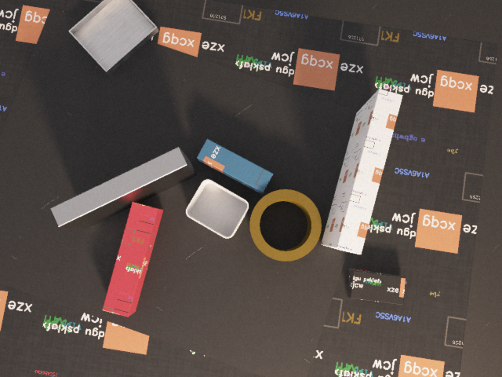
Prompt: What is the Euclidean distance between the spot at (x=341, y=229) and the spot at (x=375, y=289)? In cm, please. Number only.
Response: 15.9

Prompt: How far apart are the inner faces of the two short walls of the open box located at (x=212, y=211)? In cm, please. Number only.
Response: 7.6

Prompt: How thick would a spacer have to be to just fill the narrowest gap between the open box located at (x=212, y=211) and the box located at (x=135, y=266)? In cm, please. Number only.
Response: 4.1

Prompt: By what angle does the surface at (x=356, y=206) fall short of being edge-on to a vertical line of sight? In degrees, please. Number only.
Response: 90

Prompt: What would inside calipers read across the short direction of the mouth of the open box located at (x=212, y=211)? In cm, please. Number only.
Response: 6.0

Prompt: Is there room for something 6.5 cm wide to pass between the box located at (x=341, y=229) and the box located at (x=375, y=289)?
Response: no

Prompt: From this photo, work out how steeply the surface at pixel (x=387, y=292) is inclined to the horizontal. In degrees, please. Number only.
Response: 0

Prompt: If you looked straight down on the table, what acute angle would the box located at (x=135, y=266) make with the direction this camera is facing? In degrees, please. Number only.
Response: 11

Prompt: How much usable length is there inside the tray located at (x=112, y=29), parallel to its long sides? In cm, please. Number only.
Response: 10.3

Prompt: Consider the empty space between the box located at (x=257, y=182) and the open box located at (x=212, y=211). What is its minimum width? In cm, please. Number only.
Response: 2.0

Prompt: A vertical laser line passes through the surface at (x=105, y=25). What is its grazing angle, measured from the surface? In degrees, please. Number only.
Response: 90

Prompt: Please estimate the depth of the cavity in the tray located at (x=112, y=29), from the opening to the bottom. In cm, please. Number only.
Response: 1.3

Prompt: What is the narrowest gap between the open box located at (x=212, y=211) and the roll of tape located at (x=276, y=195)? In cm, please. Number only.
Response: 0.7

